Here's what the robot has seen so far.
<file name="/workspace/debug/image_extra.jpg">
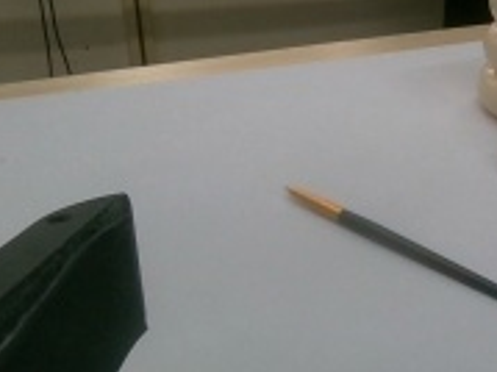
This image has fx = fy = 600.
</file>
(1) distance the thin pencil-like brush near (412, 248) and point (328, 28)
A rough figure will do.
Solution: 162 cm
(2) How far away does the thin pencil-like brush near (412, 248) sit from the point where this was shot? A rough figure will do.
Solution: 29 cm
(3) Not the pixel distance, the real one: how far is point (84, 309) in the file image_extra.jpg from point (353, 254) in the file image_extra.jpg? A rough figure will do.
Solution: 22 cm
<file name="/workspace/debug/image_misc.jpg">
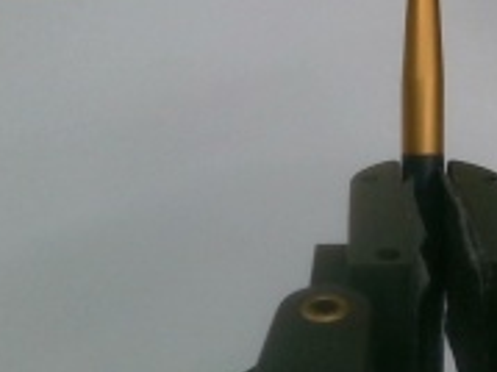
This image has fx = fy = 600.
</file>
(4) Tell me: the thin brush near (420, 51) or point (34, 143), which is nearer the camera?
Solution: the thin brush near (420, 51)
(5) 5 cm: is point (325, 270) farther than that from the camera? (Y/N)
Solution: Y
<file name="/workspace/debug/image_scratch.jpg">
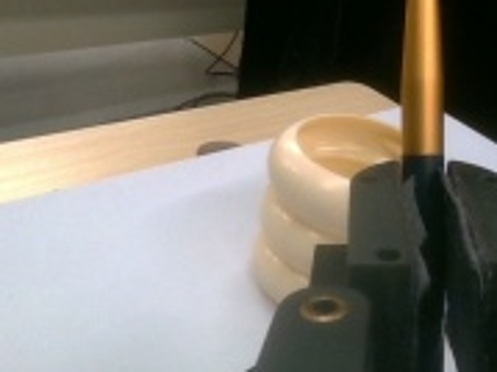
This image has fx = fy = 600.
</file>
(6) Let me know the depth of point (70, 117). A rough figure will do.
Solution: 194 cm
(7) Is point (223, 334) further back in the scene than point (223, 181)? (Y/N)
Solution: N
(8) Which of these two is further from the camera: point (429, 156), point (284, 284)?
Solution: point (284, 284)
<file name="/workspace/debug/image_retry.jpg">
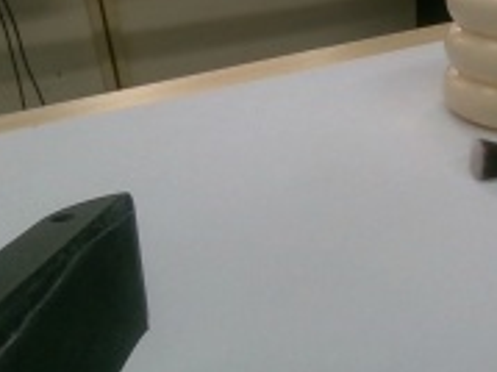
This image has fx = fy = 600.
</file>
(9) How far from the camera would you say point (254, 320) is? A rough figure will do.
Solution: 27 cm
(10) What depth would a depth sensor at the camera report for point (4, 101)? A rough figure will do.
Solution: 153 cm
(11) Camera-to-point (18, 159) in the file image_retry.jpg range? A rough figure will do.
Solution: 42 cm
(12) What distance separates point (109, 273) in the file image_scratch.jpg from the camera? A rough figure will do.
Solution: 37 cm
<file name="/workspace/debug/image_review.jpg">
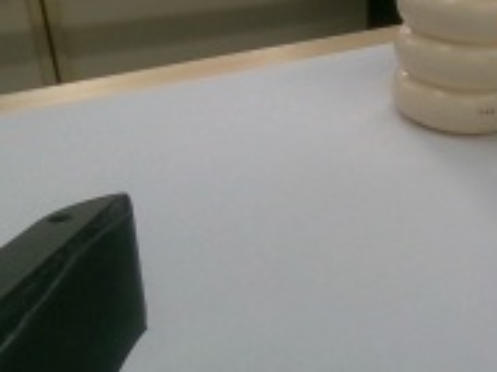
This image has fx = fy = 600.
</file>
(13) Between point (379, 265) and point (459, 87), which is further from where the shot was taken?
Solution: point (459, 87)
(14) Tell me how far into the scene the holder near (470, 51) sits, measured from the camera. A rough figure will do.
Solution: 37 cm
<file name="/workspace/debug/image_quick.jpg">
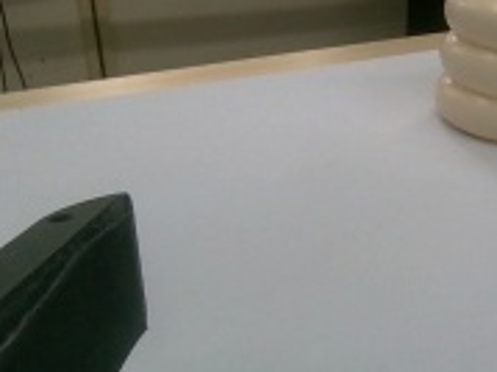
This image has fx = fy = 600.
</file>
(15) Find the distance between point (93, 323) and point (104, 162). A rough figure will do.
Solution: 32 cm
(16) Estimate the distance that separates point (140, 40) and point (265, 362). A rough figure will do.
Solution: 149 cm
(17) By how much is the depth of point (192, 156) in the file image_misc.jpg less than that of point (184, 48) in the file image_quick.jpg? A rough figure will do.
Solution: 145 cm
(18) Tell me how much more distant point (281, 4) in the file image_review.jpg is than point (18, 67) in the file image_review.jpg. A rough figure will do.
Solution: 28 cm
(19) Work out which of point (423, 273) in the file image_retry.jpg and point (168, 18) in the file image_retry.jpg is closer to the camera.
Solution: point (423, 273) in the file image_retry.jpg
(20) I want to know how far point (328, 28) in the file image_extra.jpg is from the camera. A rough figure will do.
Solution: 182 cm
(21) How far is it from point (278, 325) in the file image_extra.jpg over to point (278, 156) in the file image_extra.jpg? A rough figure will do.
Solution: 15 cm
